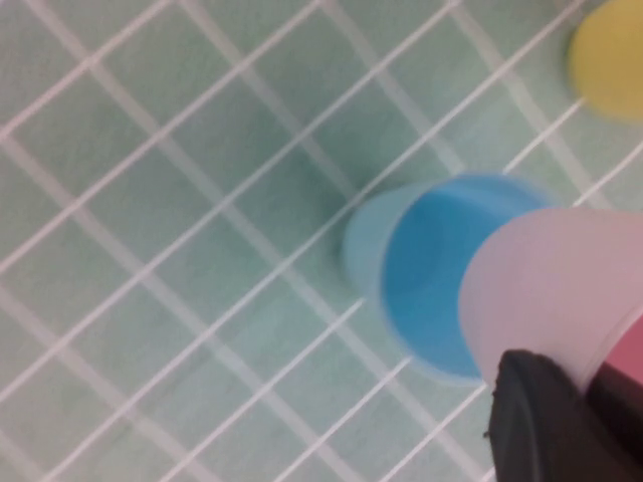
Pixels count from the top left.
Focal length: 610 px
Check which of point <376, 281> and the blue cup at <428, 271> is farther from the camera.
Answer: the blue cup at <428, 271>
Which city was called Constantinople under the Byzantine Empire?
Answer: It was the city now called Istanbul.
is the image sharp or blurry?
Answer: Fairly blurry
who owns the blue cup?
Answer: Can't tell who owns it from the photo.
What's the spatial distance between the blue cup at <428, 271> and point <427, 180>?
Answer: 39 millimeters
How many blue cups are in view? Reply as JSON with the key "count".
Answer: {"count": 1}
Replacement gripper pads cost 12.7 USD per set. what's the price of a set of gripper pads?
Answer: 12.7 USD
